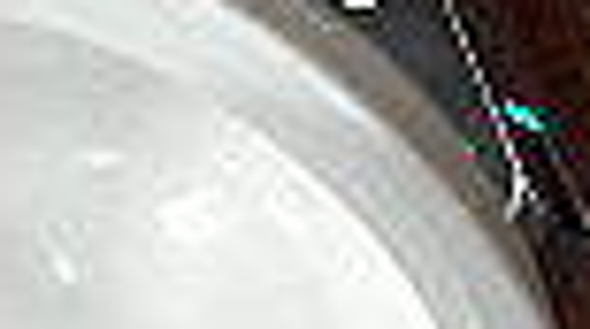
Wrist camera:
Find out if the white bowl at pixel (88, 210) is farther than 40 centimeters from the camera
no
distance camera the spot at (111, 149)
16.8 centimeters
Straight-line distance, the white bowl at pixel (88, 210) to the spot at (134, 42)?
6.4 centimeters
nearer the camera? the spot at (532, 179) or the spot at (432, 294)
the spot at (432, 294)
Report the depth value at the spot at (586, 195).
75.9 centimeters
Range to the spot at (134, 42)?
12.3 centimeters
Given the spot at (180, 325) and the spot at (540, 225), return the one farther from the camera.
the spot at (540, 225)
Taking depth into account, what's the distance between the spot at (532, 179) and the spot at (586, 195)?
31.3 centimeters
